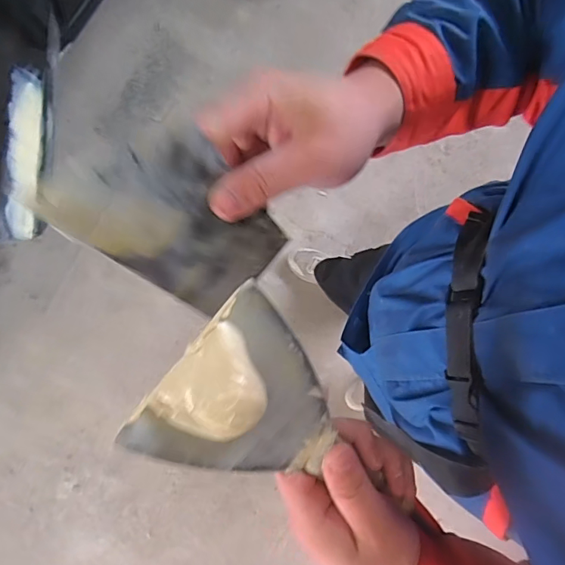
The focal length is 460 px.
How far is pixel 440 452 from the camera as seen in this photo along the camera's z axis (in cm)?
42.1

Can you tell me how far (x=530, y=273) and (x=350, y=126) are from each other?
0.513ft

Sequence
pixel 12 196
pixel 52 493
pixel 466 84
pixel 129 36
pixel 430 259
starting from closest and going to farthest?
1. pixel 466 84
2. pixel 430 259
3. pixel 12 196
4. pixel 52 493
5. pixel 129 36

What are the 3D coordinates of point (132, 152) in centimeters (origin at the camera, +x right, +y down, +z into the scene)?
(-6.5, -5.7, 20.6)

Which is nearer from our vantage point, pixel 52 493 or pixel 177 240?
pixel 177 240

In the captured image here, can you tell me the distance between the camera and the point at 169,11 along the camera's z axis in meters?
1.716

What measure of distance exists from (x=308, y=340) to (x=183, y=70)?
1.159m

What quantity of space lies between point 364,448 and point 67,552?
141.7 centimetres

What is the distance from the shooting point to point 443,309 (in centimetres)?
41.0

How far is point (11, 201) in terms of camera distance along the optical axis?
3.257 feet

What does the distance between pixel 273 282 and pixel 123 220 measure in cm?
133.5

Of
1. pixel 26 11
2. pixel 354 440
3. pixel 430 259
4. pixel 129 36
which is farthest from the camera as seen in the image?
pixel 129 36

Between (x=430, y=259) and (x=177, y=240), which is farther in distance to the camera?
(x=430, y=259)

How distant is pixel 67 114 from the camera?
169.6 cm

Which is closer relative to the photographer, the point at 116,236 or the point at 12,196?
the point at 116,236

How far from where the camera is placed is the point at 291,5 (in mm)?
1740

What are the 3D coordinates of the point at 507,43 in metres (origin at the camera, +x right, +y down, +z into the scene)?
(0.163, -0.173, 0.315)

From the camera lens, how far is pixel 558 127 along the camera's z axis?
11.34 inches

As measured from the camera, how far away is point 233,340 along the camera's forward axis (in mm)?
222

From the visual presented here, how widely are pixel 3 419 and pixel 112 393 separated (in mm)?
343

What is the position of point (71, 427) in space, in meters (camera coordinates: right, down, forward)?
(-0.691, 0.481, 1.586)

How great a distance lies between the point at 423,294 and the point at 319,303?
1.113m

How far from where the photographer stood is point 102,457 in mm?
1603
